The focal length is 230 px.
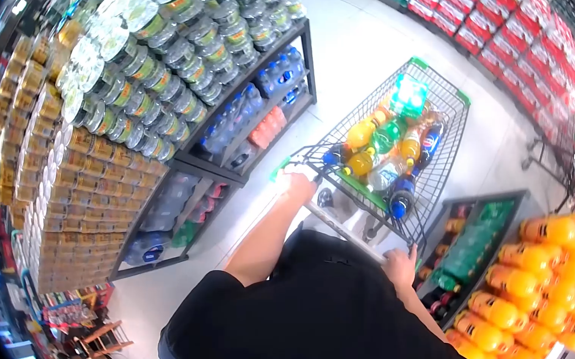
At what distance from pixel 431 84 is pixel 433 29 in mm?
1279

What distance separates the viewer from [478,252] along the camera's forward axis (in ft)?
2.47

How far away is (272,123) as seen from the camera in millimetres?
1343

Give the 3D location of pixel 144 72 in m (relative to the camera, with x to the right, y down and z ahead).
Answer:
(-0.383, -0.269, 0.479)

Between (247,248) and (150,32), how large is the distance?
549 mm

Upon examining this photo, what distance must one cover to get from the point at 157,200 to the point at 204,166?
31.3 cm

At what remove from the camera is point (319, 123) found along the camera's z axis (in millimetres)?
1659

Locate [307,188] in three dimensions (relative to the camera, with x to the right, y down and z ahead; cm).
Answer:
(5.6, 2.5, 63.6)

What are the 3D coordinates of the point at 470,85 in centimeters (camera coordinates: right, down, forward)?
(160.5, -84.6, 147.1)

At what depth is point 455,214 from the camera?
1223mm

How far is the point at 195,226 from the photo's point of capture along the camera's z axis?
1.58 metres

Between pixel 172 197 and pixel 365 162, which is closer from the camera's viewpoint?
pixel 365 162

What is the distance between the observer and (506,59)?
1091 millimetres

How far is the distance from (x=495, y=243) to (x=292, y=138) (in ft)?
4.69

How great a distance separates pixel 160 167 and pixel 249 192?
929mm

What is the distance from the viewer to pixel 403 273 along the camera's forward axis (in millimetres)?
539

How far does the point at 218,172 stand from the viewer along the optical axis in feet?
4.36

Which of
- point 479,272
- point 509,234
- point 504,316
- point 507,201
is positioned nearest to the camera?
point 504,316

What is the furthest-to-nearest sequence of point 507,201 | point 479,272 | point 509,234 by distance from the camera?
1. point 507,201
2. point 479,272
3. point 509,234

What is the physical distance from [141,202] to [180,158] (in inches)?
9.77

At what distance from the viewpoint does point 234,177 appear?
1.51 metres

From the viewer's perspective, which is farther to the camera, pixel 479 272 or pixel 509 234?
pixel 479 272
